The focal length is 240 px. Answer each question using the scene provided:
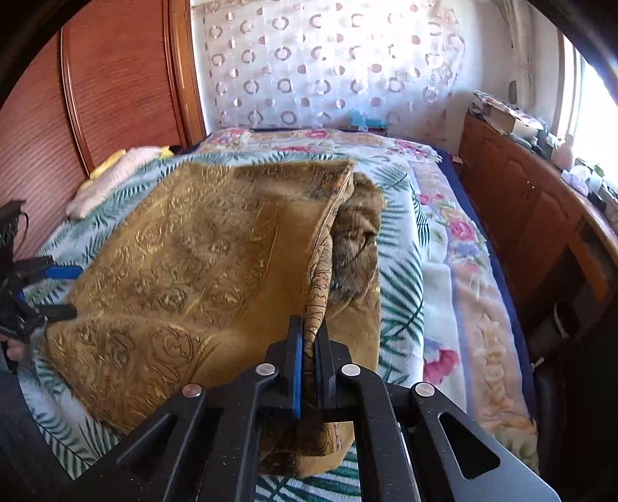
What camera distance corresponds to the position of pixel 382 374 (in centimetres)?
13.5

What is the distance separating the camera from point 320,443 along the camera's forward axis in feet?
0.258

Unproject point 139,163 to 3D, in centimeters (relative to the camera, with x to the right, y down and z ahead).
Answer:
(-36.7, -22.1, 39.6)

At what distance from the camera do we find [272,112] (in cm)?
176.5

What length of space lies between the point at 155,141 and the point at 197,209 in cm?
111.6

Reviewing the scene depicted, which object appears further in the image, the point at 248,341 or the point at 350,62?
the point at 350,62

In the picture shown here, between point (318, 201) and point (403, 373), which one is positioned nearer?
point (403, 373)

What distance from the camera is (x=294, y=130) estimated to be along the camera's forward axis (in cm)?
129.0

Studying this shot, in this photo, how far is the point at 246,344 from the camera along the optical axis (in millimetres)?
130

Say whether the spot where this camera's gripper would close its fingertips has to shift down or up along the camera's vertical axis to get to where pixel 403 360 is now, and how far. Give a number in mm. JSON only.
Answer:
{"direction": "down", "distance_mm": 26}

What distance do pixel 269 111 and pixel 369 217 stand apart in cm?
206.4

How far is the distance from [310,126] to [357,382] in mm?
2115

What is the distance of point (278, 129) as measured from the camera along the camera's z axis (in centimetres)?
136.4

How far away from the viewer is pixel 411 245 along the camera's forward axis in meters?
0.207

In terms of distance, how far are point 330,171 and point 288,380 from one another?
246 mm

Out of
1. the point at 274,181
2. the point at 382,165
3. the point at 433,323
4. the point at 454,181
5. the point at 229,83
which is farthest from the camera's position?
the point at 229,83

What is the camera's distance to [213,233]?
0.735ft

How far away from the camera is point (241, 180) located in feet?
0.953

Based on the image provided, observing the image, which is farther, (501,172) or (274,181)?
(501,172)

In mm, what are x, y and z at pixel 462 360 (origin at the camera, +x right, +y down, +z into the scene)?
(303, 188, 370)

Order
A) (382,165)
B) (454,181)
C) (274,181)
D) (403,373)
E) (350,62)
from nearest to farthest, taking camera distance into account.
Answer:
1. (403,373)
2. (274,181)
3. (382,165)
4. (454,181)
5. (350,62)

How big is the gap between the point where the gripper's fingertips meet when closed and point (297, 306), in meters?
0.022

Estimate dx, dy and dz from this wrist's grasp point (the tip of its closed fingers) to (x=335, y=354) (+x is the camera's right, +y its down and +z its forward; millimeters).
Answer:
(10, -1, -40)

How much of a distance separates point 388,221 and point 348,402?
0.660 feet

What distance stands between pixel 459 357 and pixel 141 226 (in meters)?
0.555

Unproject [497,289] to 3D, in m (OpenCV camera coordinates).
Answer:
(0.478, 0.064, 0.463)

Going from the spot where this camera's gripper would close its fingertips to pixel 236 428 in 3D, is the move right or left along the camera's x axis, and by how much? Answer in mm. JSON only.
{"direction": "left", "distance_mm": 20}
